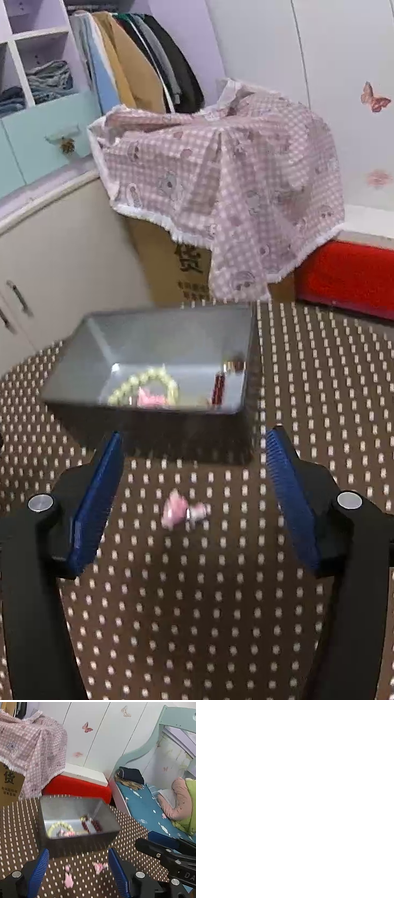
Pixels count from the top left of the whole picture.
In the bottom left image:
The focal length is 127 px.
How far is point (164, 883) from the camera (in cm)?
6.4
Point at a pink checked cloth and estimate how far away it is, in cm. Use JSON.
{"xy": [25, 748], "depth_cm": 63.6}
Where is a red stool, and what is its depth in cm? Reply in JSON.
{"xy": [76, 787], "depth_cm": 132.7}
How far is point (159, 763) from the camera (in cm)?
138.4
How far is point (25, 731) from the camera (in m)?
0.588
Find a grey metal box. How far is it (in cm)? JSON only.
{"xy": [76, 838], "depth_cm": 19.5}
